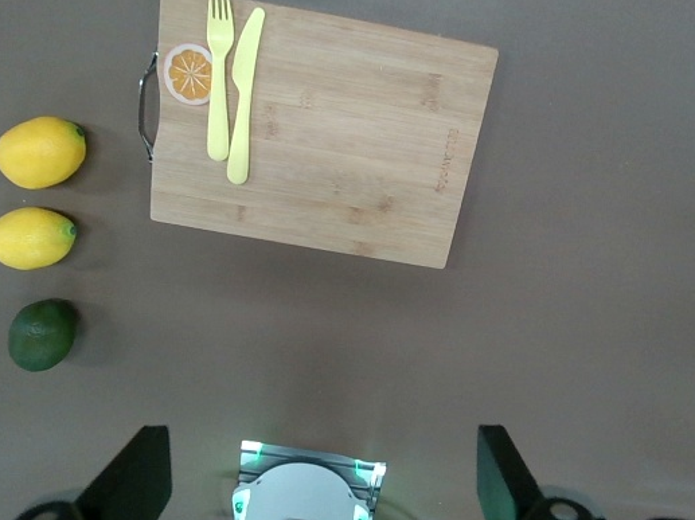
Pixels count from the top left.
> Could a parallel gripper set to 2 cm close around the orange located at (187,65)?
Nope.
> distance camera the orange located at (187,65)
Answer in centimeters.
50.0 cm.
